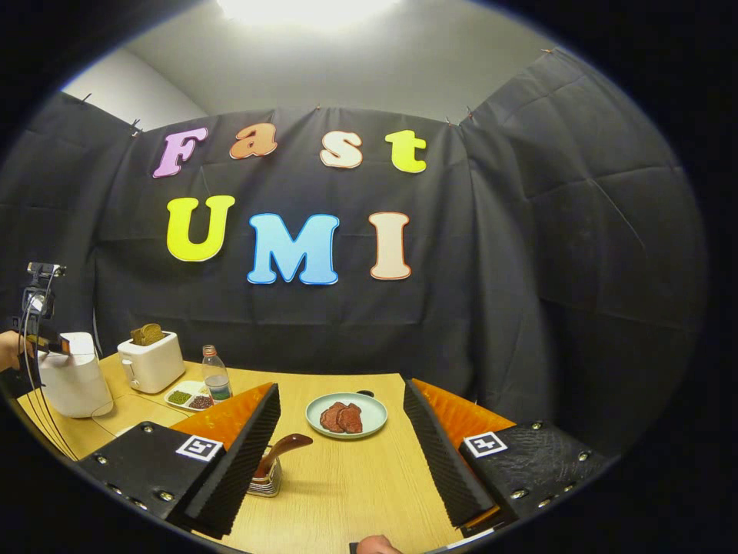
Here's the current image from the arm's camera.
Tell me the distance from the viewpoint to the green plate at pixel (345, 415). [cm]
about 48.0 centimeters
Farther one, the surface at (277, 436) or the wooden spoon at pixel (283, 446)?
the surface at (277, 436)
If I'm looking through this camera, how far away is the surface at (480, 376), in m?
about 0.739 meters
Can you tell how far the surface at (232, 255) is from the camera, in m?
about 0.849 meters
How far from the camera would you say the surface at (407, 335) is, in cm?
about 92.5 centimeters
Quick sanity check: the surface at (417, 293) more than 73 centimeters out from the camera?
yes
